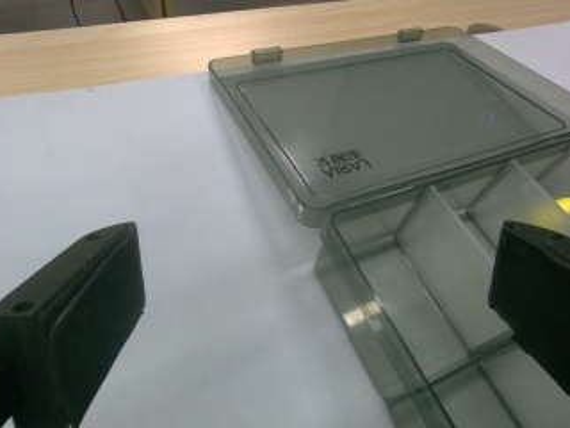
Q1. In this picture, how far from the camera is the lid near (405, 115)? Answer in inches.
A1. The distance from the camera to the lid near (405, 115) is 9.6in.

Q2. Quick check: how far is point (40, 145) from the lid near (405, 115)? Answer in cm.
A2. The actual distance between point (40, 145) and the lid near (405, 115) is close to 20.8cm.

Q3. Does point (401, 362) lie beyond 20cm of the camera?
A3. No.

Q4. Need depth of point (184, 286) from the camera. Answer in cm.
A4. Point (184, 286) has a depth from the camera of 16.3cm.

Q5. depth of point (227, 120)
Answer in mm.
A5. Looking through the camera, point (227, 120) is about 223mm away.

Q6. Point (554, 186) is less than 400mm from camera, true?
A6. Yes.

